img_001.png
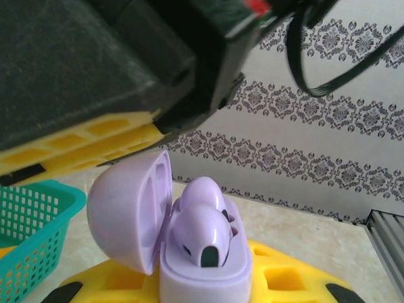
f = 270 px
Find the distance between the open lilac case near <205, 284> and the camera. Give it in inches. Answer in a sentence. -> Seen from the camera, the open lilac case near <205, 284> lies at a depth of 1.9 in.
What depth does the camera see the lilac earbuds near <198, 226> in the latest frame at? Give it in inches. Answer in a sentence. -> The depth at the lilac earbuds near <198, 226> in the latest frame is 2.2 in.
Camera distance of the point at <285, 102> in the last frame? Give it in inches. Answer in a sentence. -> The z-distance from the camera to the point at <285, 102> in the last frame is 22.4 in.
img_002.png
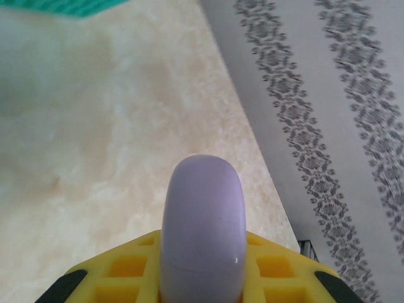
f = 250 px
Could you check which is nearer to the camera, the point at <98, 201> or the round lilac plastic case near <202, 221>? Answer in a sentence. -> The nearer to the camera, of the point at <98, 201> and the round lilac plastic case near <202, 221>, is the round lilac plastic case near <202, 221>.
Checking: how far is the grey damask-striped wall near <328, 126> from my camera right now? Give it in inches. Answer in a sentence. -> The range from the camera to the grey damask-striped wall near <328, 126> is 19.7 in.
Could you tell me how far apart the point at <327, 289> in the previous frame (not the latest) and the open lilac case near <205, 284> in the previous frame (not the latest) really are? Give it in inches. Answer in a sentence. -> The vector from the point at <327, 289> in the previous frame (not the latest) to the open lilac case near <205, 284> in the previous frame (not the latest) has a length of 1.2 in.
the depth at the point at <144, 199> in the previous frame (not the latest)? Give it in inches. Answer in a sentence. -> The camera's distance to the point at <144, 199> in the previous frame (not the latest) comes out to 2.4 in.
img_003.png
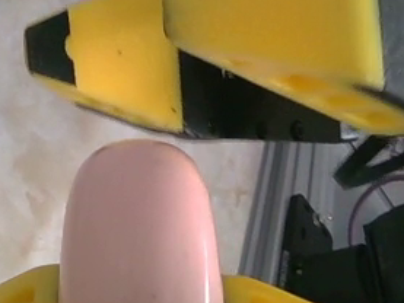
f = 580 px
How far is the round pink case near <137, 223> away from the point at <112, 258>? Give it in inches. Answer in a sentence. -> The round pink case near <137, 223> and the point at <112, 258> are 0.2 in apart.
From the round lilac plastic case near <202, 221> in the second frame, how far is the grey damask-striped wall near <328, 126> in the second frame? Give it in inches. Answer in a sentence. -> Taking depth into account, the round lilac plastic case near <202, 221> in the second frame and the grey damask-striped wall near <328, 126> in the second frame are 20.6 in apart.
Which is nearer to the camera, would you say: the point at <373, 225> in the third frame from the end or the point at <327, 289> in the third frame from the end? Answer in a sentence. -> Of the point at <373, 225> in the third frame from the end and the point at <327, 289> in the third frame from the end, the camera is closer to the point at <327, 289> in the third frame from the end.
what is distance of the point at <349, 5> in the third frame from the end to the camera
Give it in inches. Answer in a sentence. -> Seen from the camera, the point at <349, 5> in the third frame from the end lies at a depth of 19.2 in.
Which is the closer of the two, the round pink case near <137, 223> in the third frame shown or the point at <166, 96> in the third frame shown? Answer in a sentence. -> Weighing the round pink case near <137, 223> in the third frame shown against the point at <166, 96> in the third frame shown for camera distance, the nearer is the round pink case near <137, 223> in the third frame shown.
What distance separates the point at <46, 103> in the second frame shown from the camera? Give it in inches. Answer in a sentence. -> The range from the camera to the point at <46, 103> in the second frame shown is 6.4 in.
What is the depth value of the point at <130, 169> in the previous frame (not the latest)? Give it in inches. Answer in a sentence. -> The point at <130, 169> in the previous frame (not the latest) sits 8.2 in from the camera.
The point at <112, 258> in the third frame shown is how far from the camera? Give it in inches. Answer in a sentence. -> The camera sees the point at <112, 258> in the third frame shown at a depth of 2.6 in.
